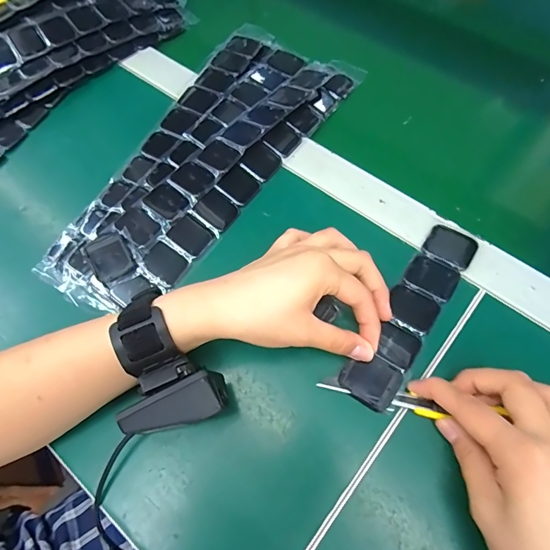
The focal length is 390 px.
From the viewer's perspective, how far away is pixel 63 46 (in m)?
0.426

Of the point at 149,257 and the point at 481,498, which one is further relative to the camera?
the point at 149,257

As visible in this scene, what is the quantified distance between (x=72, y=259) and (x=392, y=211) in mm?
282

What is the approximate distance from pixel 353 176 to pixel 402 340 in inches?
6.26

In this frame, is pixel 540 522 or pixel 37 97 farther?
pixel 37 97

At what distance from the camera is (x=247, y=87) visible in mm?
412

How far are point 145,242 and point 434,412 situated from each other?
261 mm

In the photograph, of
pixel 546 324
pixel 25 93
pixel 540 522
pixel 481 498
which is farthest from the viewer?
pixel 25 93

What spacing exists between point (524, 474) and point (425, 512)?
0.260 ft

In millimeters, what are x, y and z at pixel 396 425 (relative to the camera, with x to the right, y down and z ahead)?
(86, 107, 277)

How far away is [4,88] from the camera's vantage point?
1.335 ft

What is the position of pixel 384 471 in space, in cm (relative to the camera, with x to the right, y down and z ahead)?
(7.5, 13.4, 26.7)

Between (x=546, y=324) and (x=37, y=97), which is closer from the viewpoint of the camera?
(x=546, y=324)

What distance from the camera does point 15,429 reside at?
24.8 centimetres

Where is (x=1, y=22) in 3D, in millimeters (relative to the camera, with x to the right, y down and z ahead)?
(-292, -270, 418)

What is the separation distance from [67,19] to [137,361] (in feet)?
1.411

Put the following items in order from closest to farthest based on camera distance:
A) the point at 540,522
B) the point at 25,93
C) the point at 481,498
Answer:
the point at 540,522, the point at 481,498, the point at 25,93

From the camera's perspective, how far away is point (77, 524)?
1.258 feet

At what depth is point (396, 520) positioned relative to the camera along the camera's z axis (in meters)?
0.255

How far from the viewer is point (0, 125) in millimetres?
409

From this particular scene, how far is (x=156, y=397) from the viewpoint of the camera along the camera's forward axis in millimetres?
254

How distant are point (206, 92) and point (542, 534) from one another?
0.434m

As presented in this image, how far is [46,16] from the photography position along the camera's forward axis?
0.435 meters
